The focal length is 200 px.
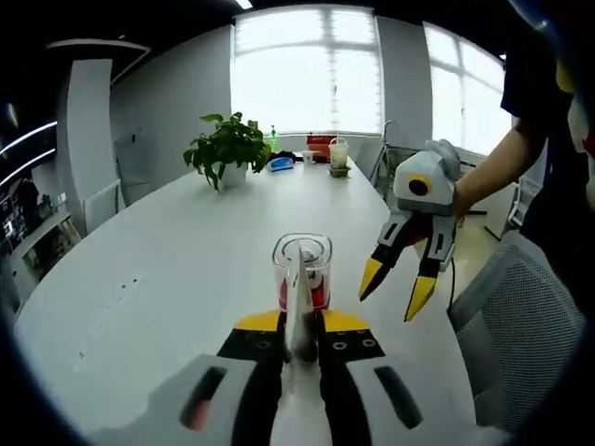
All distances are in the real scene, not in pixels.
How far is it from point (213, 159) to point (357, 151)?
72.17 inches

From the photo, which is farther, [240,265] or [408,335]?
[240,265]

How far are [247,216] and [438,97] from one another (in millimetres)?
2701

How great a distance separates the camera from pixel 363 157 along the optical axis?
7.076ft

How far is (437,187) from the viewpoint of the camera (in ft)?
0.554

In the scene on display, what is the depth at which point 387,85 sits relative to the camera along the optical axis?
66.86 inches

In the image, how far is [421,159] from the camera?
0.182 meters

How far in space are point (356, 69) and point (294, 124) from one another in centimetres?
104.2

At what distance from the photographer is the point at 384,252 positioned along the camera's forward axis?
21.4 centimetres

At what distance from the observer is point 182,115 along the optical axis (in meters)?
2.010

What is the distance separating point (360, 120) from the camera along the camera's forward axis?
6.581ft

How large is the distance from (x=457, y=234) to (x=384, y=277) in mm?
2371

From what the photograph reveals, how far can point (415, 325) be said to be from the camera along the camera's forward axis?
0.222 metres

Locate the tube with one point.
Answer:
(298, 311)

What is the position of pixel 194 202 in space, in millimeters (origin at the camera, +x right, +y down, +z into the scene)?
(-415, -82, 715)

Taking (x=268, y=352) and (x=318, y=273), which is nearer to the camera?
(x=268, y=352)

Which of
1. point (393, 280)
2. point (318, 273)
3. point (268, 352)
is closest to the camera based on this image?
point (268, 352)

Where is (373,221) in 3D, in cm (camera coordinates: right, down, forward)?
(20.8, -0.5, 51.3)
